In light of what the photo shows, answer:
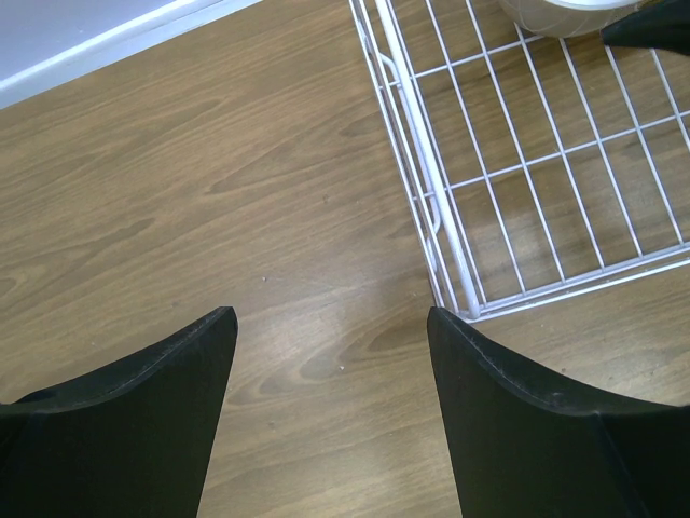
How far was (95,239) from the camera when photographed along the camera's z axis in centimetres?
36.3

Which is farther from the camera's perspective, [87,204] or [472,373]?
[87,204]

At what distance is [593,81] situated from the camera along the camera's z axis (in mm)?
332

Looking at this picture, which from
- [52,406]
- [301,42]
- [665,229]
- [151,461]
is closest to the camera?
[52,406]

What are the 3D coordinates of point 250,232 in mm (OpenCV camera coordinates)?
(-80, -26, 349)

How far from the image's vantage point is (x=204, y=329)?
0.397 feet

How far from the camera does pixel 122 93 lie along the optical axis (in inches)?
14.67

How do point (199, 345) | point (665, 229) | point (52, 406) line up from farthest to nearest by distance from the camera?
point (665, 229) > point (199, 345) > point (52, 406)

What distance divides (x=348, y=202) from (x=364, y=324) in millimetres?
99

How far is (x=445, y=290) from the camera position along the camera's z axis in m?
0.324

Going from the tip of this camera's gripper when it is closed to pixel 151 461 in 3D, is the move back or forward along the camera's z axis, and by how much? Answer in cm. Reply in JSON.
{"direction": "back", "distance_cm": 6.1}

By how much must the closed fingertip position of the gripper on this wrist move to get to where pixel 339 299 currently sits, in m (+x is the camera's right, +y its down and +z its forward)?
(-0.001, 0.009, 0.188)

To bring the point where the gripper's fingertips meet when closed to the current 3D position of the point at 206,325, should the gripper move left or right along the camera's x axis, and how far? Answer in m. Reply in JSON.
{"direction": "left", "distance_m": 0.036}

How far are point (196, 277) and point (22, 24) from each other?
260mm

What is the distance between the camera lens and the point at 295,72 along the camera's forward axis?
358 mm

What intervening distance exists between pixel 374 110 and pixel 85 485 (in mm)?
331

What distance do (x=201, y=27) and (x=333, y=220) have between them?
21.3cm

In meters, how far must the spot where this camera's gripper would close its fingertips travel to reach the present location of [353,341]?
0.188

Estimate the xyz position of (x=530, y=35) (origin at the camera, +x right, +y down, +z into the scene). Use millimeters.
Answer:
(149, -186, 339)

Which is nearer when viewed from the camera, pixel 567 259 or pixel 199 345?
pixel 199 345

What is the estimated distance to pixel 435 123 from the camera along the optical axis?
342 millimetres

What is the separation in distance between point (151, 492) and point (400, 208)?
11.01 inches

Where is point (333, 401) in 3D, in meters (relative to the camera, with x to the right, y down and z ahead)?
(-0.011, 0.108, 0.330)

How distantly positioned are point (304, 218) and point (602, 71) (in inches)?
10.40

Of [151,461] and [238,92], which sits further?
[238,92]

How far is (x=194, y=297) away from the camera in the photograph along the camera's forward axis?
0.349 m

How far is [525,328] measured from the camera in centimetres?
32.0
